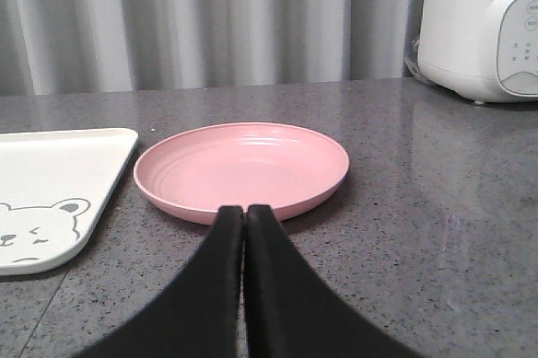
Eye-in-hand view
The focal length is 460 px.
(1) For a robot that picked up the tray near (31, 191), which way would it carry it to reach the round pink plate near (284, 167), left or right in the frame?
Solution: right
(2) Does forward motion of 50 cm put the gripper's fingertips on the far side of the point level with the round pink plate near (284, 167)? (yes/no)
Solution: yes
